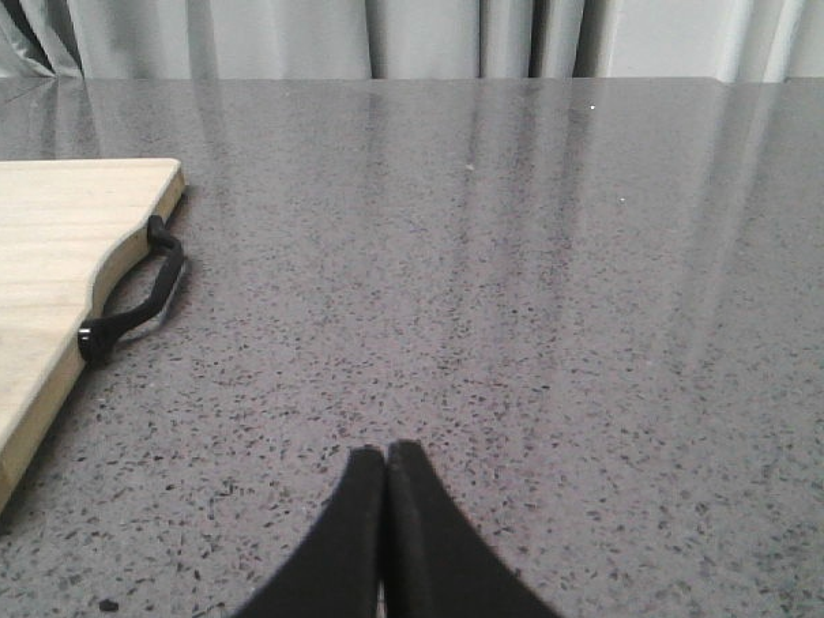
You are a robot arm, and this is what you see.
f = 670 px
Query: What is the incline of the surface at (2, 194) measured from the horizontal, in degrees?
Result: 1
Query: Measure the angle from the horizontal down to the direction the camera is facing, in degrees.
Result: 31
